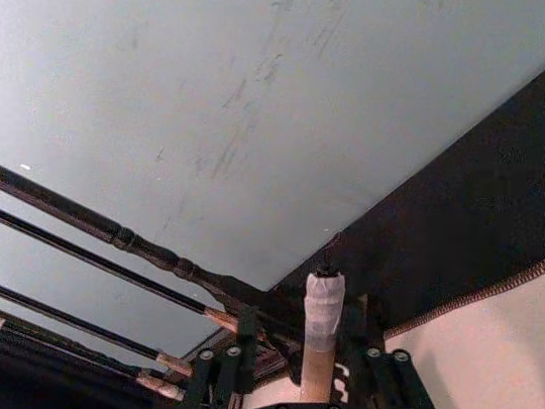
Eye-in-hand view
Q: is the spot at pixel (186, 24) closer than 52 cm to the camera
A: yes
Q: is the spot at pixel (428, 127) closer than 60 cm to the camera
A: yes
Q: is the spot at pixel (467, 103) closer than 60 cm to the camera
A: yes
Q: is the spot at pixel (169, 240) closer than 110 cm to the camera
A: yes
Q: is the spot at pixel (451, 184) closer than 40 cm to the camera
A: yes
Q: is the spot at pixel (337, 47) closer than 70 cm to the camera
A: yes
